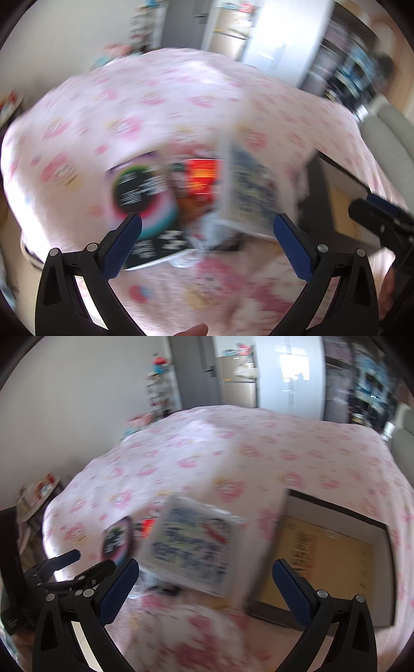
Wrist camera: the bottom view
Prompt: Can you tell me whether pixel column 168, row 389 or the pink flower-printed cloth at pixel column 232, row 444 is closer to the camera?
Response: the pink flower-printed cloth at pixel column 232, row 444

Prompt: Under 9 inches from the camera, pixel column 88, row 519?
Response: no

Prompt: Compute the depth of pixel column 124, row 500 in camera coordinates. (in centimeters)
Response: roughly 46.2 centimeters

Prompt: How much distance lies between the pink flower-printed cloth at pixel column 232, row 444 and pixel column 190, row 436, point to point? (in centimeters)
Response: roughly 20.7 centimeters

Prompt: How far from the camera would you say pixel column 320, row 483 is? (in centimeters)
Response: roughly 40.9 centimeters

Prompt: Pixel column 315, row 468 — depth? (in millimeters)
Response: roughly 459 millimeters

